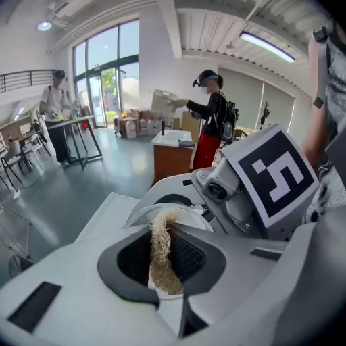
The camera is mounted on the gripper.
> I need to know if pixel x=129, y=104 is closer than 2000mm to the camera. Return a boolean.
False
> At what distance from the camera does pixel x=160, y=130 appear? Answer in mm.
Roughly 2894mm from the viewpoint.
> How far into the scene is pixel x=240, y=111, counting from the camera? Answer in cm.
Around 282.6cm.
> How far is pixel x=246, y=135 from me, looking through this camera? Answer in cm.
320.2cm or so.
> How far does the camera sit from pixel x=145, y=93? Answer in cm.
It's 270.5cm away.
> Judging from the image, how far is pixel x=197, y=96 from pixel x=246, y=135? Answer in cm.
Straight line: 213.5cm.
